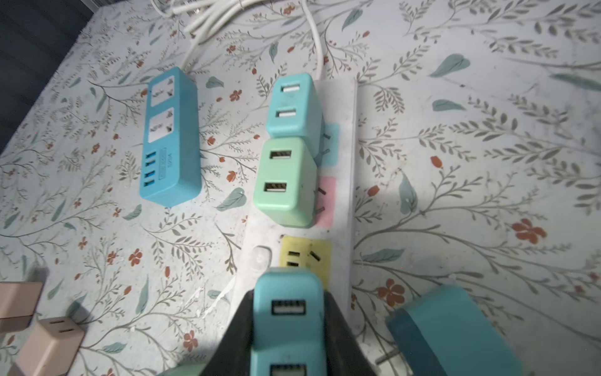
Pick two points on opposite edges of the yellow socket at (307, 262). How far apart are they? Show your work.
True size ≈ 3.4 cm
Edges: (279, 260), (330, 265)
Size in the image = √((330 − 279)² + (265 − 260)²) = 51 px
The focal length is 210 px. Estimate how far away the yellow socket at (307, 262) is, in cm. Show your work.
Depth = focal length × true size / size in the image = 210 × 3.4 / 51 = 14.0 cm
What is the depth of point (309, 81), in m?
0.127
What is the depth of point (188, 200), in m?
0.224
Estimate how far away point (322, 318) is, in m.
0.075
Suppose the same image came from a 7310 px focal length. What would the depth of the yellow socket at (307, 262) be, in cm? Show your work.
Depth = focal length × true size / size in the image = 7310 × 3.4 / 51 = 487.3 cm
